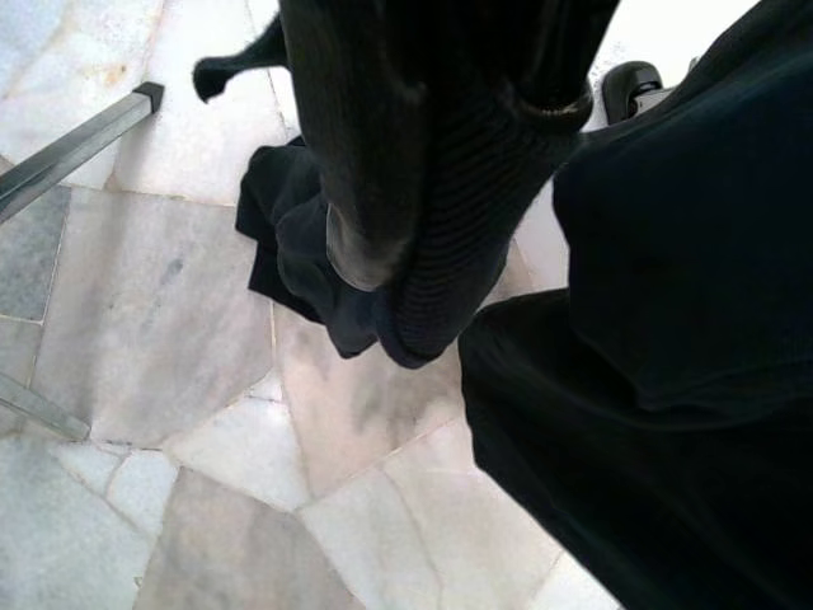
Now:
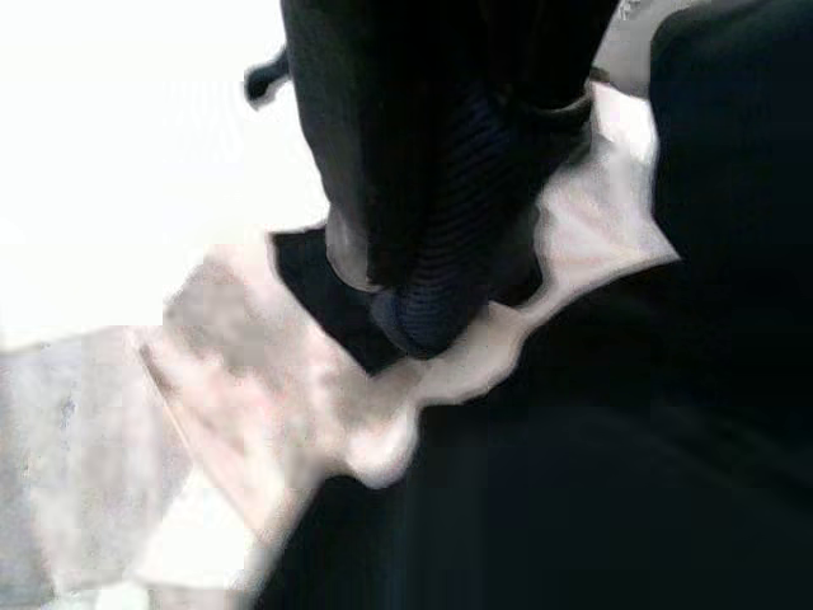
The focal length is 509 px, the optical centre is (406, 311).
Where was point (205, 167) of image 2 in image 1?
hidden
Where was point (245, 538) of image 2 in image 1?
[291, 457]
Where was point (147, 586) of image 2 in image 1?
[180, 465]
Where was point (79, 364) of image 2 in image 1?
[207, 232]
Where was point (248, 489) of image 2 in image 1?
[314, 414]
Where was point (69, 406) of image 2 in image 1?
[180, 267]
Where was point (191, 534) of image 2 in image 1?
[242, 433]
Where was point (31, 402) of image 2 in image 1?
[145, 248]
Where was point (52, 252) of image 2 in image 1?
[229, 117]
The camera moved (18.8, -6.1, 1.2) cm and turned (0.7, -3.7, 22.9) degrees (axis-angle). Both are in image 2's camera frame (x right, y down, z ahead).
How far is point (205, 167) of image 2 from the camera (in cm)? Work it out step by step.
Same point in image 1: hidden, so can't triangulate
Depth ≈ 62.2 cm
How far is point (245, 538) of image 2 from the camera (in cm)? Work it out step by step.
Same point in image 1: (291, 457)
Lens distortion: small
Without the rotation = (291, 457) rotated by (-0.7, 3.7, -22.9) degrees = (390, 489)
Shift in x = 390 - 245 = 145 px
Pixels from centre = 390 - 406 = -16 px
Depth = (focal length · move right - pixels from centre · move ahead) / shift = (509 · 18.8 - (-16) · 1.2) / 145 = (9569.2 - (-19.2)) / 145 = 9588.4 / 145 = 66.1 cm
